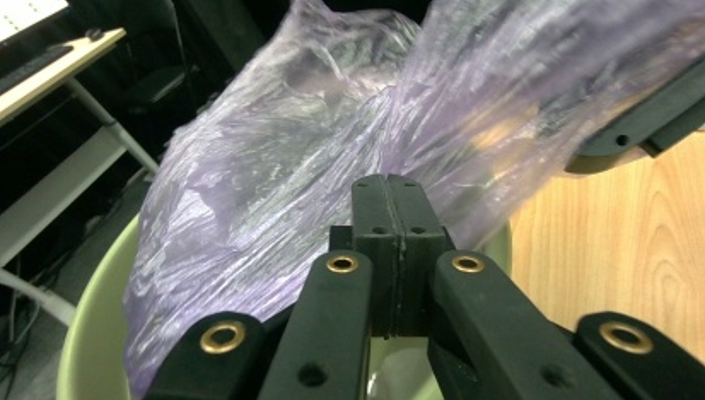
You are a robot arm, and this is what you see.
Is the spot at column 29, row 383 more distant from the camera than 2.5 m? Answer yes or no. no
